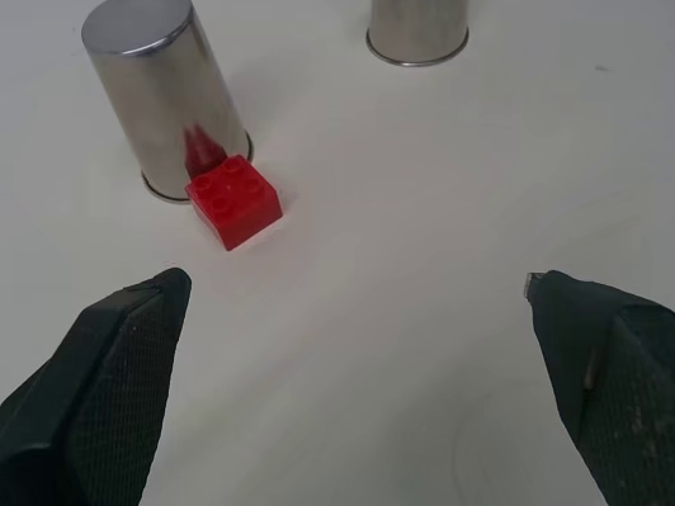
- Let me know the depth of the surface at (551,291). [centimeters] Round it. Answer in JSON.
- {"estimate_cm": 9}
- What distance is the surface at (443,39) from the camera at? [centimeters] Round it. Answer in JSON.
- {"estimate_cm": 27}
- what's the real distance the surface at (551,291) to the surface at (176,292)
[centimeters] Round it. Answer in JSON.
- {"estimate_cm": 7}
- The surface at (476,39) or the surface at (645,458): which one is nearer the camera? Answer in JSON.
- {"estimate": "surface at (645,458)"}
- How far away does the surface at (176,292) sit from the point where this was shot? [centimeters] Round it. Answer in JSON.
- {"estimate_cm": 9}
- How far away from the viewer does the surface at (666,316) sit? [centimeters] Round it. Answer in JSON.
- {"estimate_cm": 7}
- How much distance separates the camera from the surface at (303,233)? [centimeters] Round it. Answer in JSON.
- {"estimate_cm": 22}
